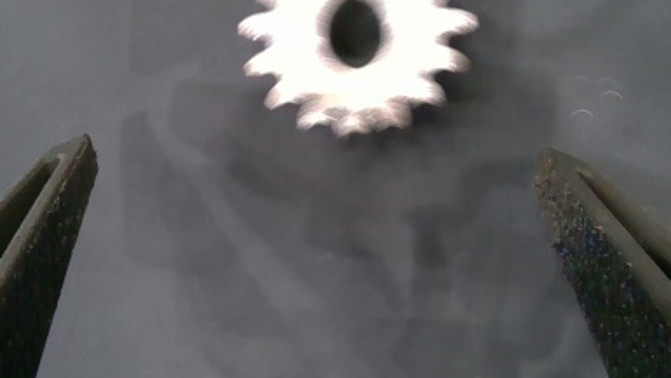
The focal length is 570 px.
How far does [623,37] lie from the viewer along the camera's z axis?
137 millimetres

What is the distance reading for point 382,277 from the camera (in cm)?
16.0

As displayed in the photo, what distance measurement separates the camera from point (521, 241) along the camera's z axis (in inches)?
6.10

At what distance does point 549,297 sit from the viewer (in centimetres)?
16.0

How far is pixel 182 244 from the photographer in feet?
0.521

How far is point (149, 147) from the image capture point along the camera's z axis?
5.87 inches

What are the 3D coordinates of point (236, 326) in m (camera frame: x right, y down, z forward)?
(-0.030, 0.041, 0.167)

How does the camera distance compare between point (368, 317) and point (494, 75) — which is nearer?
point (494, 75)

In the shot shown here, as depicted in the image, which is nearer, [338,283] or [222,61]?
[222,61]

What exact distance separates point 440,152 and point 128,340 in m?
0.110

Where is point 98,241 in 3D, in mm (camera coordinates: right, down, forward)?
(-70, 15, 159)

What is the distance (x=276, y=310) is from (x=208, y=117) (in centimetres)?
6.0

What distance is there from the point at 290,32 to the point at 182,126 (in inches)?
1.88

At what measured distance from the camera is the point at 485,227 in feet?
0.505

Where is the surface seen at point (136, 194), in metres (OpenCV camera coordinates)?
(-0.056, 0.001, 0.154)

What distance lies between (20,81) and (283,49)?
0.080 metres

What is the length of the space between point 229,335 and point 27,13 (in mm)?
107

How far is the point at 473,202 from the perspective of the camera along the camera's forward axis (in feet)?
0.497

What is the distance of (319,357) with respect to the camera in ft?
0.558

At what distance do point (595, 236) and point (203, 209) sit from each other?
9.6 cm
